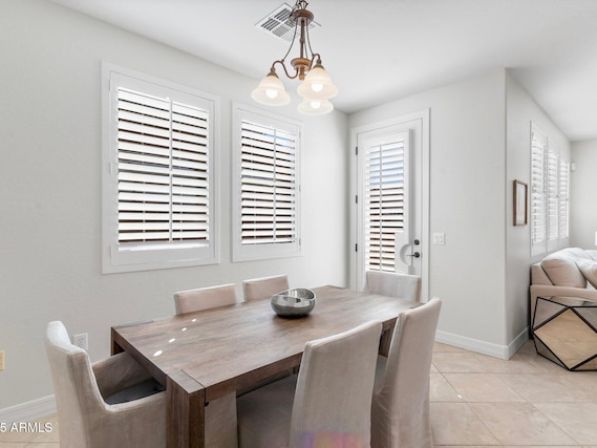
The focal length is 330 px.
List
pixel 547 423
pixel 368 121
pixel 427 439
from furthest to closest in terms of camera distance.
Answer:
pixel 368 121, pixel 547 423, pixel 427 439

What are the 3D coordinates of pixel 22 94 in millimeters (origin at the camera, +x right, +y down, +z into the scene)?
(-1724, -808, 2144)

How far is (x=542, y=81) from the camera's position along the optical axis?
3.21 metres

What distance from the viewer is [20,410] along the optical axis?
2145mm

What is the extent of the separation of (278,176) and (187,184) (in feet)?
3.29

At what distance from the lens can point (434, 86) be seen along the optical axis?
3396 mm

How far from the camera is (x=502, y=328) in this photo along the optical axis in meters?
2.98

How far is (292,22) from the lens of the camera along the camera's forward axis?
7.59 feet

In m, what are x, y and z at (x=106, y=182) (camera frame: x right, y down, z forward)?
(-1.38, -0.30, 2.44)

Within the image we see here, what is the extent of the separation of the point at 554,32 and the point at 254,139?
8.51ft

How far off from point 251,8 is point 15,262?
2.22 meters

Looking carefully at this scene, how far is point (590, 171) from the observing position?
17.9 feet

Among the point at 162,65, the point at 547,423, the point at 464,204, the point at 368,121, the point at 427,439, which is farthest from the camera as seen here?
the point at 368,121

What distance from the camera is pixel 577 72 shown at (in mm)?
3019

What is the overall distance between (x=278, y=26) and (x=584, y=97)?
142 inches

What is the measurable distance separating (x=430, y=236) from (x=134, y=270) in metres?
2.84

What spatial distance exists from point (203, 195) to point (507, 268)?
2845 millimetres

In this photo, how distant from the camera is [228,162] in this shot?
3.10 m

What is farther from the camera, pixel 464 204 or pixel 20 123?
pixel 464 204

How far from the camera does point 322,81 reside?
1.70 m

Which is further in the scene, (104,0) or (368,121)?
(368,121)

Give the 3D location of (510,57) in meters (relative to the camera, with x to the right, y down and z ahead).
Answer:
(1.83, -1.44, 2.77)

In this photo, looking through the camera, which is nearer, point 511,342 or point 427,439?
point 427,439
